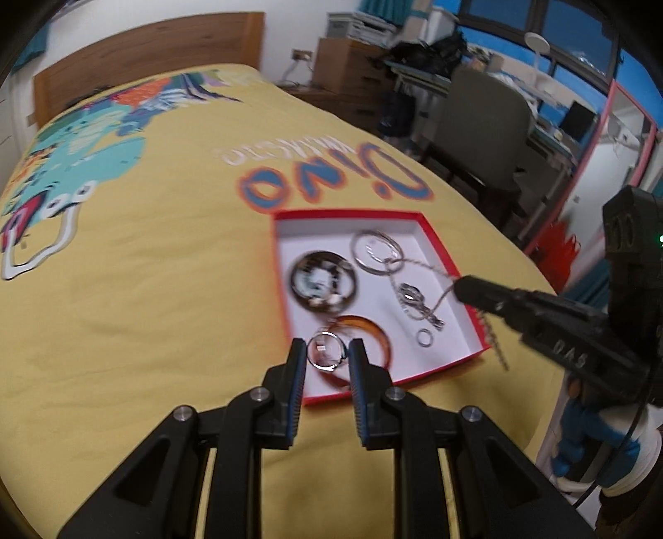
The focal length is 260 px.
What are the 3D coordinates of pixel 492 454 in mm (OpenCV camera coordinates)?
(48, 51, 49)

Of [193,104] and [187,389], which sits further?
[193,104]

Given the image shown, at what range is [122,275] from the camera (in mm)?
223

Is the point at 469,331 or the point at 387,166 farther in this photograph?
the point at 387,166

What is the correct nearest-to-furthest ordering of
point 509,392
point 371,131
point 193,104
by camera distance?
point 509,392, point 193,104, point 371,131

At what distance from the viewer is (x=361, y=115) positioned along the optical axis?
154.6 centimetres

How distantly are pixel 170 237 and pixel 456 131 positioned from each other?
1076mm

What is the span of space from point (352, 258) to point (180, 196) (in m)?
0.26

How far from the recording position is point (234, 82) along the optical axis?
0.86 meters

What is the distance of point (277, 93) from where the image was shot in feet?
2.89

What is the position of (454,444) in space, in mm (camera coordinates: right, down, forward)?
(40, 53, 61)

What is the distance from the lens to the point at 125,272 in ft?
0.74

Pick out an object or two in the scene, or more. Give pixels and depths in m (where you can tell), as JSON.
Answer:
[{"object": "red-edged white box", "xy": [439, 361]}, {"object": "silver watch", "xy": [339, 338], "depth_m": 0.237}, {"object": "silver ring", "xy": [325, 353]}, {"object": "amber bangle", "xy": [373, 332]}, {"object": "yellow bedspread", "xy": [166, 257], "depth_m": 0.249}, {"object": "chair", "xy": [489, 125], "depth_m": 0.683}]

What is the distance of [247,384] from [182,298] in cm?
10.9

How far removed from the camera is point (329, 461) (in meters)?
0.16

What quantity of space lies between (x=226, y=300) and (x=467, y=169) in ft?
3.41

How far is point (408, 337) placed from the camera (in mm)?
253

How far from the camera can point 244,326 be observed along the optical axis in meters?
0.22
